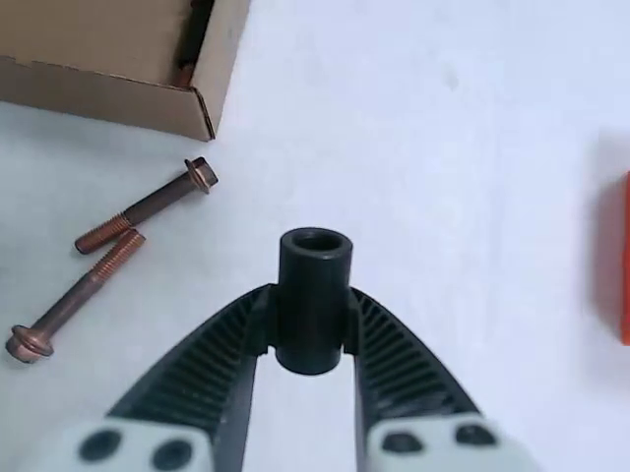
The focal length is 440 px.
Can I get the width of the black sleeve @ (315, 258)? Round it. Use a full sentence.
For the black sleeve @ (315, 258), the width is 2 cm.
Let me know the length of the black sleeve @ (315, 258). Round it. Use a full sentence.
The object referred to as the black sleeve @ (315, 258) is roughly 4 cm long.
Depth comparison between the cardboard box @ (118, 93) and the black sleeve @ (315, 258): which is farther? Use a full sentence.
Of the cardboard box @ (118, 93) and the black sleeve @ (315, 258), the more remote from the camera is the cardboard box.
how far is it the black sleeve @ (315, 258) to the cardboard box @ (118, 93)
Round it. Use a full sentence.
The estimated distance from the cardboard box @ (118, 93) to the black sleeve @ (315, 258) is 14 cm.
